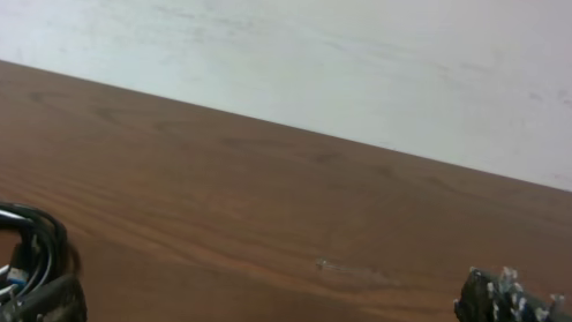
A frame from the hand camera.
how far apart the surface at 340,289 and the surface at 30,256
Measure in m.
0.253
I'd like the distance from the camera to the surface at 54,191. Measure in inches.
14.6
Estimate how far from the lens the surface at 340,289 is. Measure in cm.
33.1
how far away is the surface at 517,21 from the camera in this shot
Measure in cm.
51.5
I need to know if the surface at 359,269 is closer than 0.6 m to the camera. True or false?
true
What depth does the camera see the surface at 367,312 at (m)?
0.315
